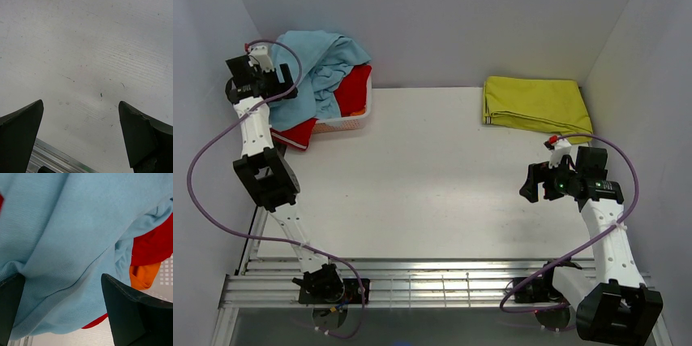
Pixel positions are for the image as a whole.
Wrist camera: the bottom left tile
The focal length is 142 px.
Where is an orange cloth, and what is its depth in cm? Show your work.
Position in the image: (143, 275)
Edges: (130, 279), (156, 275)
Size in pixels = sqrt((156 - 130)^2 + (279 - 275)^2) = 26 px
Real size: about 6.7 cm
Depth = focal length * real size / size in pixels = 142 * 6.7 / 26 = 36.6 cm
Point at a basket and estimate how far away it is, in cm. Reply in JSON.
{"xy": [171, 266], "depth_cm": 32.9}
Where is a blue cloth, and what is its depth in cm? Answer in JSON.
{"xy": [63, 234], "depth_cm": 12.2}
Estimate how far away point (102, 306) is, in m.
0.20
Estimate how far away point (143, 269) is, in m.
0.35
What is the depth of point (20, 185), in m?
0.12
